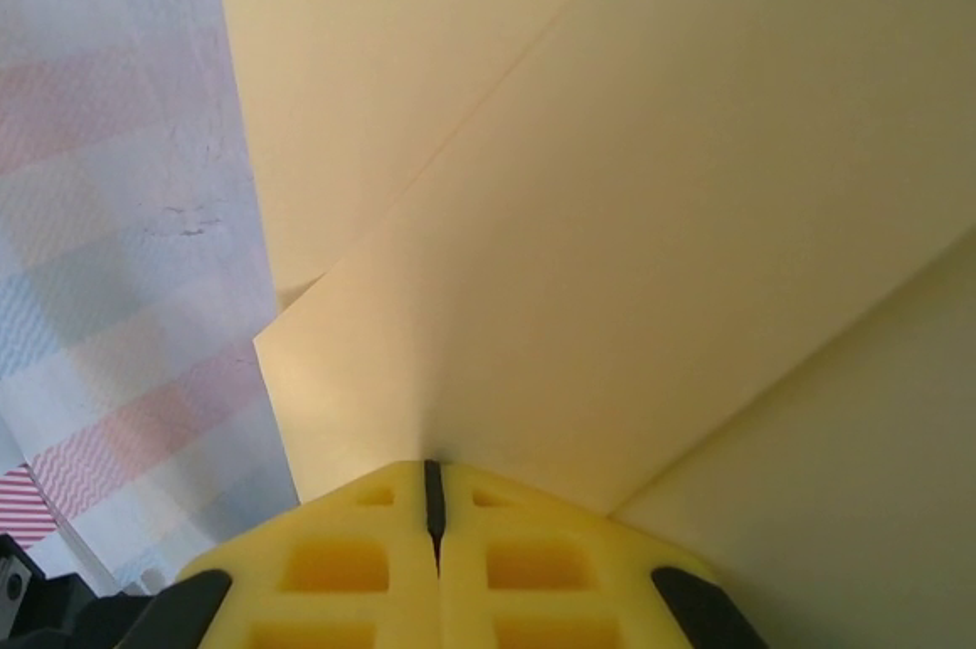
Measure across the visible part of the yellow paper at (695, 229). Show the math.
Actual size ≈ 3.2 cm
Endpoints: (524, 60), (816, 349)
Apparent size = sqrt((816 - 524)^2 + (349 - 60)^2) = 411 px
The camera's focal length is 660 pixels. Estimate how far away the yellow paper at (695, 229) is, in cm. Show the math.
Distance from the camera = focal length * actual size / apparent size = 660 * 3.2 / 411 = 5.1 cm
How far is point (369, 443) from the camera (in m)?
0.106
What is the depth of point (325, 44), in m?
0.071
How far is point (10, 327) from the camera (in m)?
0.314
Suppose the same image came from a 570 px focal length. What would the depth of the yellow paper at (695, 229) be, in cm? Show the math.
Distance from the camera = focal length * actual size / apparent size = 570 * 3.2 / 411 = 4.4 cm
